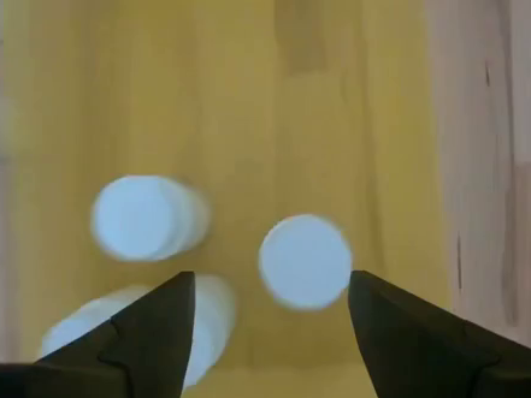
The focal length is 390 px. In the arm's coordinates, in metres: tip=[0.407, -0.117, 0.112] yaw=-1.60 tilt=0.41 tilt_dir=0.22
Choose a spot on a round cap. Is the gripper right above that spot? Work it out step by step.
Round cap: at (305, 256)
Spot straight below the gripper: (274, 268)
Error right in the picture ≈ 0.013 m
Error up in the picture ≈ 0.005 m
Picture right, in the arm's axes = (cos(yaw), sin(yaw)) = (cos(-1.60), sin(-1.60)) = (-0.029, -1.000)
Picture up, in the arm's axes = (-sin(yaw), cos(yaw)) = (1.000, -0.029)
Move = error right * picture right + error up * picture up = 0.013 * (-0.029, -1.000) + 0.005 * (1.000, -0.029) = (0.005, -0.013) m
Target = tip + move = (0.407, -0.117) + (0.005, -0.013) = (0.412, -0.130) m
Length of the move = sqrt(0.005^2 + (-0.013)^2) = 0.014 m
Lined up (within 0.02 m)? 0.014 < 0.02, so yes
